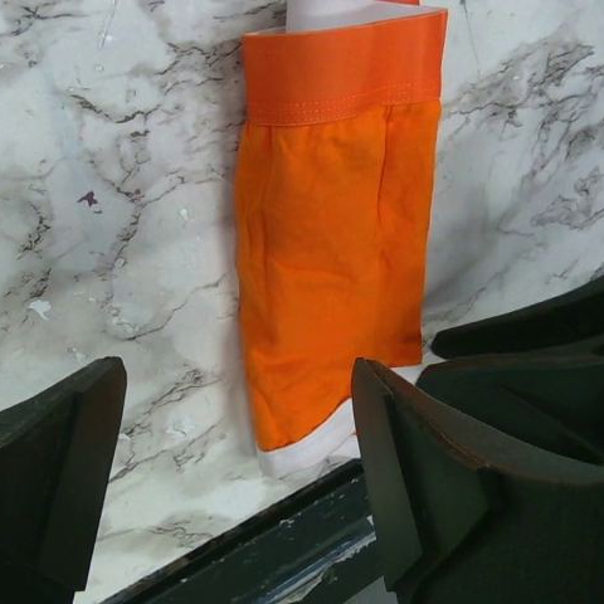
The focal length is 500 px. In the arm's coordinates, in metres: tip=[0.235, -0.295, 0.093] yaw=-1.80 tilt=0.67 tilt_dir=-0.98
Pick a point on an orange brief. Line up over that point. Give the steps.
Orange brief: at (335, 176)
Where the gripper would land: (157, 288)
Offset right in the picture: about 0.066 m
Offset up in the picture: about 0.046 m
Picture right, in the arm's axes = (cos(yaw), sin(yaw)) = (cos(-1.80), sin(-1.80)) = (-0.227, -0.974)
Picture up, in the arm's axes = (-sin(yaw), cos(yaw)) = (0.974, -0.227)
Move = offset right * picture right + offset up * picture up = 0.066 * (-0.227, -0.974) + 0.046 * (0.974, -0.227) = (0.030, -0.075) m
New position = tip + move = (0.235, -0.295) + (0.030, -0.075) = (0.265, -0.370) m
Length of the move = sqrt(0.030^2 + (-0.075)^2) = 0.081 m
Lined up before the move (within 0.02 m)? 0.081 >= 0.02, so no
